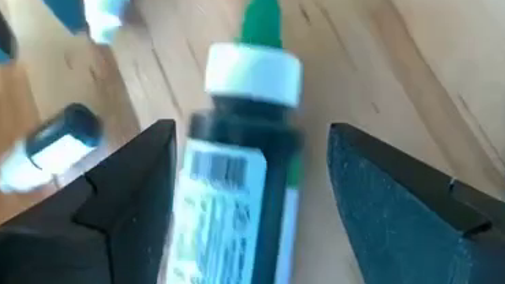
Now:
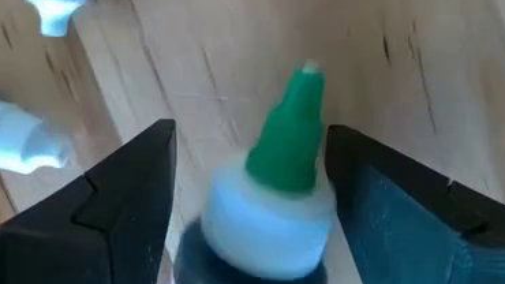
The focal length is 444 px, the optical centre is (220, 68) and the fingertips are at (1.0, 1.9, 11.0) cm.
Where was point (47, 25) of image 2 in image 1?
[99, 35]
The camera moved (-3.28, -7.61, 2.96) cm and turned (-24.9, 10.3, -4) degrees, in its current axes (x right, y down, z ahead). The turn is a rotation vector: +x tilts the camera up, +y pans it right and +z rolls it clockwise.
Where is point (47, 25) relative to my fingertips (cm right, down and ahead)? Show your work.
Match in image 1: (99, 35)
Lens distortion: small
Without the rotation = (99, 35) rotated by (24.9, -10.3, 4) degrees = (-9, -206)
Disparity in y = -206 - 25 = -231 px
Pixels from centre = -206 - 68 = -274 px
Depth = (focal length · move down - pixels from centre · move ahead) / disparity = (444 · (-7.61) - (-274) · 2.96) / (-231) = (-3378.84 - (-811.04)) / (-231) = -2567.8 / (-231) = 11.1 cm
Right of the camera = (x - centre x) · depth / focal length = (47 - 220) · 11.1 / 444 = -4.3 cm
Down from the camera = (y - centre y) · depth / focal length = (25 - 68) · 11.1 / 444 = -1.1 cm
From the fingertips = (right, down, depth) - fingertips = (-4.3, -1.1, 11.1) - (1.0, 1.9, 11.0) = (-5.3, -3.0, 0.1) cm
Between the fingers? no
